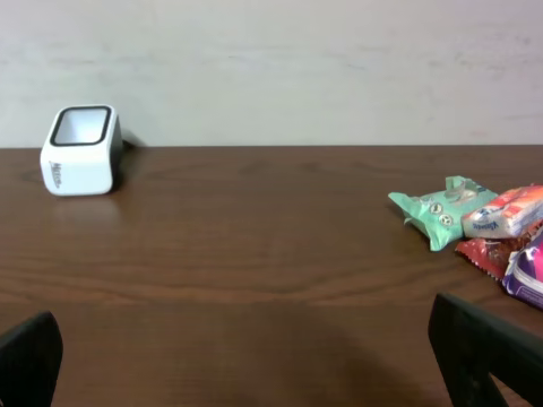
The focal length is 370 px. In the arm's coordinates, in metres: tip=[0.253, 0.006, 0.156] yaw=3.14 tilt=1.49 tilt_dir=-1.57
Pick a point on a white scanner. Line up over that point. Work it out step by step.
White scanner: at (82, 152)
Going straight down, the gripper lands: below the picture
Gap right in the picture ≈ -0.189 m
Gap up in the picture ≈ 0.351 m
Picture right, in the arm's axes = (cos(yaw), sin(yaw)) = (cos(3.14), sin(3.14)) = (-1.000, 0.002)
Picture up, in the arm's axes = (-sin(yaw), cos(yaw)) = (-0.002, -1.000)
Move = gap right × picture right + gap up × picture up = -0.189 × (-1.000, 0.002) + 0.351 × (-0.002, -1.000) = (0.188, -0.351) m
New position = tip + move = (0.253, 0.006) + (0.188, -0.351) = (0.441, -0.345) m
Distance to move = √(0.188² + (-0.351)²) = 0.398 m
Lined up to begin with (within 0.02 m)? 0.398 ≥ 0.02, so no
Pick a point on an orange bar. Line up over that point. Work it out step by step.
Orange bar: at (515, 209)
Going straight down, the gripper lands: below the picture
Gap right in the picture ≈ 0.255 m
Gap up in the picture ≈ 0.222 m
Picture right, in the arm's axes = (cos(yaw), sin(yaw)) = (cos(3.14), sin(3.14)) = (-1.000, 0.002)
Picture up, in the arm's axes = (-sin(yaw), cos(yaw)) = (-0.002, -1.000)
Move = gap right × picture right + gap up × picture up = 0.255 × (-1.000, 0.002) + 0.222 × (-0.002, -1.000) = (-0.255, -0.221) m
New position = tip + move = (0.253, 0.006) + (-0.255, -0.221) = (-0.002, -0.215) m
Distance to move = √((-0.255)² + (-0.221)²) = 0.337 m
Lined up to begin with (within 0.02 m)? 0.337 ≥ 0.02, so no
